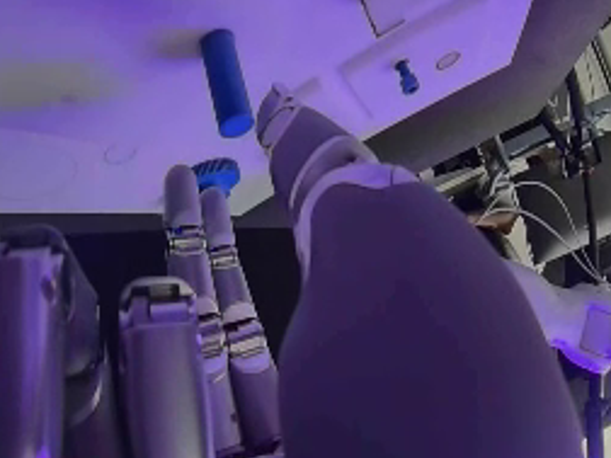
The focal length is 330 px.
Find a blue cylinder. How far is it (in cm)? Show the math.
Location: (226, 81)
Endpoints: (214, 30), (238, 134)
Size in the image = √((238 - 214)² + (134 - 30)²) = 107 px
Real size ≈ 4.5 cm
Depth = focal length × real size / size in the image = 330 × 4.5 / 107 = 13.9 cm
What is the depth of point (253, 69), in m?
0.182
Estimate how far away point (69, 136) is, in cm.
16.2
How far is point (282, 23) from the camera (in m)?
0.156
